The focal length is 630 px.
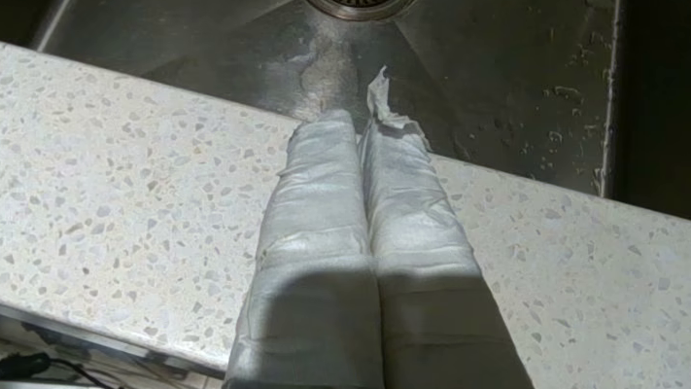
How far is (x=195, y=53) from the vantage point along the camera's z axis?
0.52 m

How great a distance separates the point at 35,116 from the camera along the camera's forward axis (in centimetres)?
22.3

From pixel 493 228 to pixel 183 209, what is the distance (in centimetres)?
11.0

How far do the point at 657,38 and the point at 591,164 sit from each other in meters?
0.11

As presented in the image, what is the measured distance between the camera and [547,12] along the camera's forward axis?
1.871 ft

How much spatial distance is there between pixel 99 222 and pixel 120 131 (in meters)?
0.04

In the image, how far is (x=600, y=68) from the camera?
1.806ft

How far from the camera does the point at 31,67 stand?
0.23m

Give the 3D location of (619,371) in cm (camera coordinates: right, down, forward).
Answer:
(8.8, 5.7, 21.2)

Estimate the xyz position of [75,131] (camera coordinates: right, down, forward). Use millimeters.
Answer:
(-100, -23, 222)

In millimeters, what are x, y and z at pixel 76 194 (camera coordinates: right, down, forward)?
(-95, 0, 214)

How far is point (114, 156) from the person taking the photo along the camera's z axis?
220 mm

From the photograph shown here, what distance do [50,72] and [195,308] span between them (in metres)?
0.11

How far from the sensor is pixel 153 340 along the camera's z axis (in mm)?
198

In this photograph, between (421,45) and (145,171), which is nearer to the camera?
(145,171)

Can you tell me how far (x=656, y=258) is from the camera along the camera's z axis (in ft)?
0.75

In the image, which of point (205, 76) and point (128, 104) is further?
point (205, 76)

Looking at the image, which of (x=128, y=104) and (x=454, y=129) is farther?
(x=454, y=129)

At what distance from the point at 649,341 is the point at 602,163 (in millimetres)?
322

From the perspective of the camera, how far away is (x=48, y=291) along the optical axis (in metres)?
0.20

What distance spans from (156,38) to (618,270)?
427 mm
